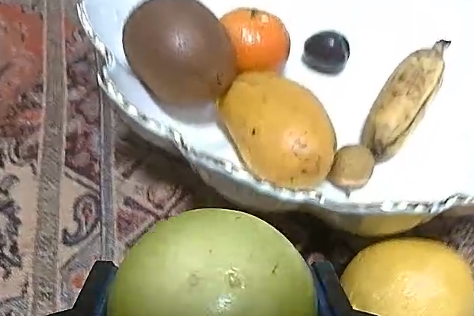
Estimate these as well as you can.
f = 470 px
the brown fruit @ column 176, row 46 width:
6.1cm
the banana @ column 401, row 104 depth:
23.4cm
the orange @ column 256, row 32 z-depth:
25.4cm
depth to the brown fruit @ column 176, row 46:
21.8cm
